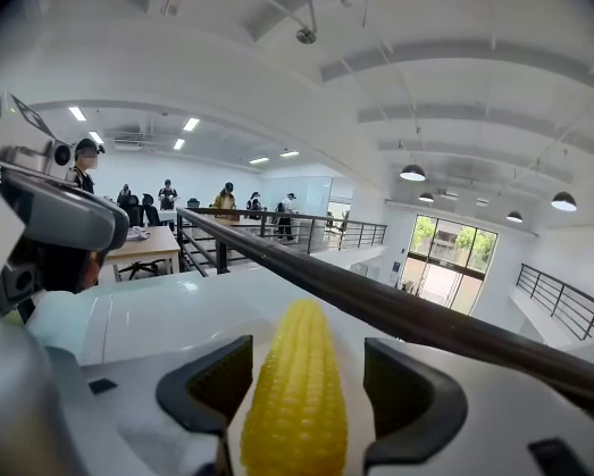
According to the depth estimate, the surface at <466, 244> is 15.7 feet from the camera.
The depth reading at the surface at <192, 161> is 19.1 feet.
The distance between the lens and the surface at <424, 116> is 8.7 feet.
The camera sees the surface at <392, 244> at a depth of 22.7 feet.
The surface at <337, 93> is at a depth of 9.8 feet.
